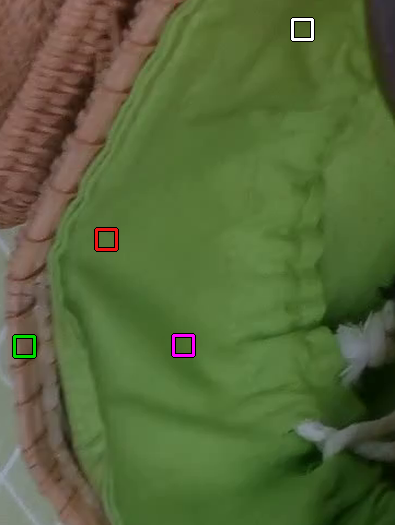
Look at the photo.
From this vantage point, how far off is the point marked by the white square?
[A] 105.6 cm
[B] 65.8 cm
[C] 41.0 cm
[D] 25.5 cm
[D] 25.5 cm
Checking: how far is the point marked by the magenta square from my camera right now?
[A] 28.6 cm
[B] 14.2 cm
[A] 28.6 cm
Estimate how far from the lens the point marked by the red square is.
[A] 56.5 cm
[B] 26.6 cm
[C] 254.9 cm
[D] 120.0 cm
[B] 26.6 cm
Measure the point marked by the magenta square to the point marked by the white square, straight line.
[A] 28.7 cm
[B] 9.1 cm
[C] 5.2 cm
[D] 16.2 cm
[B] 9.1 cm
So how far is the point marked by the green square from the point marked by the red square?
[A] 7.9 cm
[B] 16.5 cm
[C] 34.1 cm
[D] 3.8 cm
[D] 3.8 cm
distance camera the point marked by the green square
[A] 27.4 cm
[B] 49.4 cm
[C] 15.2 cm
[A] 27.4 cm
